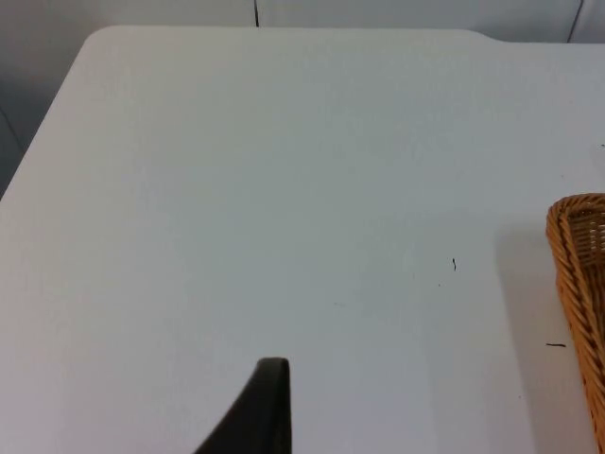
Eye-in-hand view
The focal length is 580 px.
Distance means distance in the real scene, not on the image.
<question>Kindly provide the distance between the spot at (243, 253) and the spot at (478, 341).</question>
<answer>20.6 cm</answer>
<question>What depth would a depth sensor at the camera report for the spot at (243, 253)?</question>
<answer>50.3 cm</answer>
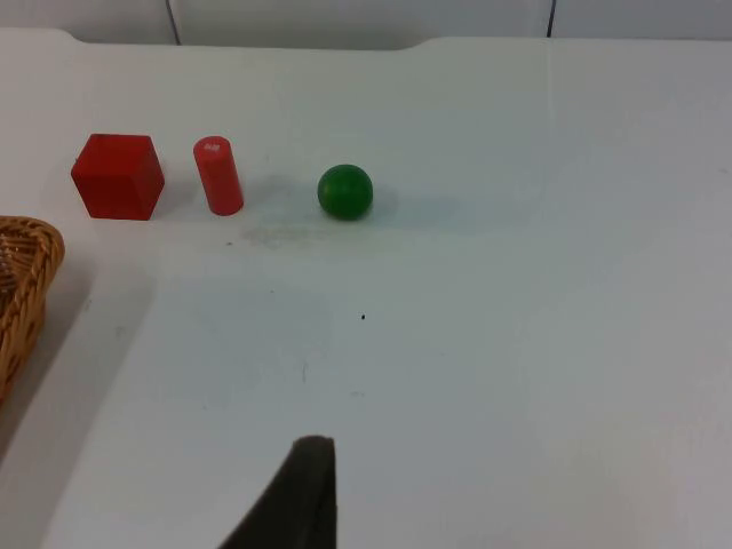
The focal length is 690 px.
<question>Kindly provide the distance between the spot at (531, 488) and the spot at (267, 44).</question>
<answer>57.1 cm</answer>
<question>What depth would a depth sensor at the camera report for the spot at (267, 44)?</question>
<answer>77.3 cm</answer>
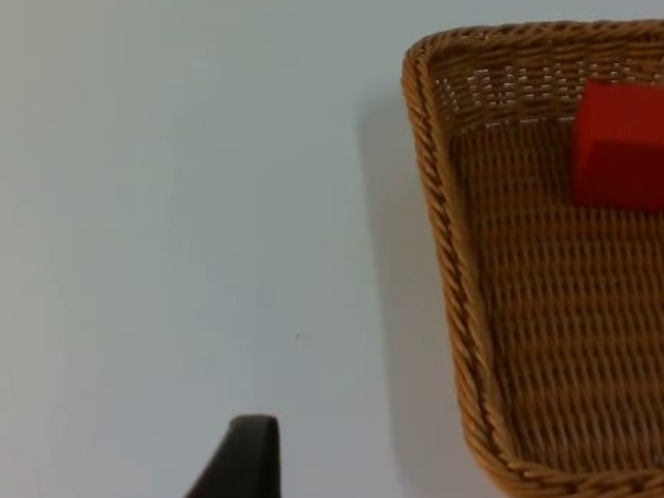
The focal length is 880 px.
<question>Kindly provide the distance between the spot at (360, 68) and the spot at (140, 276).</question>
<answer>22.1 cm</answer>
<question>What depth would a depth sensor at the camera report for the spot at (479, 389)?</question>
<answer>37.3 cm</answer>
